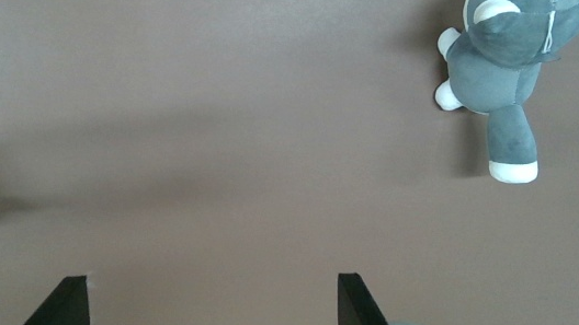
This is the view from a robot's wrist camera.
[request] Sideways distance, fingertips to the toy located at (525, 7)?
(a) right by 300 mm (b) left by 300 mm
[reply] a
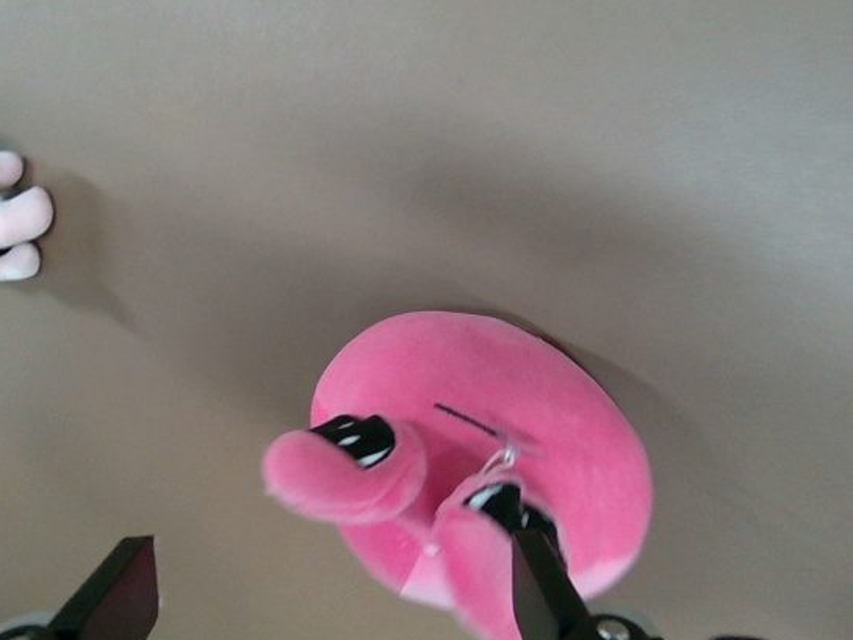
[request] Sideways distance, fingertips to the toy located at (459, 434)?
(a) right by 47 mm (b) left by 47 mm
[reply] a
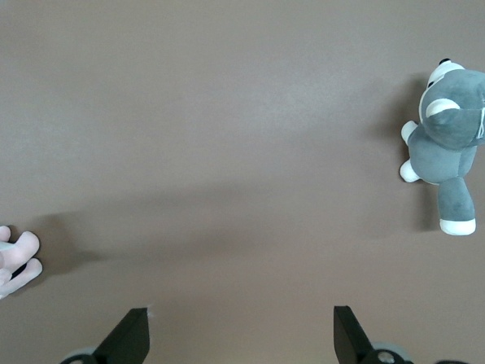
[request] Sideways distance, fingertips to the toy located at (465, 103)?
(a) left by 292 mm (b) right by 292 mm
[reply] b
